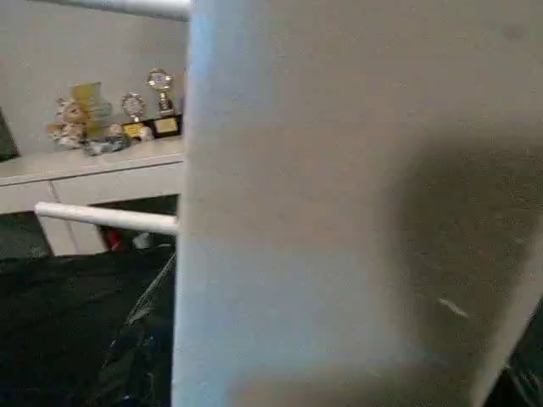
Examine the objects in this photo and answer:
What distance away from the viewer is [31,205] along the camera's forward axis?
2.330 ft

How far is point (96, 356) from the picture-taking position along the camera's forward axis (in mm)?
396

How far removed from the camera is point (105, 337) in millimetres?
429

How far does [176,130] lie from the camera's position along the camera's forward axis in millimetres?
801

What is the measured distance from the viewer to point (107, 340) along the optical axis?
0.421m

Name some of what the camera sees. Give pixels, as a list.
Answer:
- white tube [110,218]
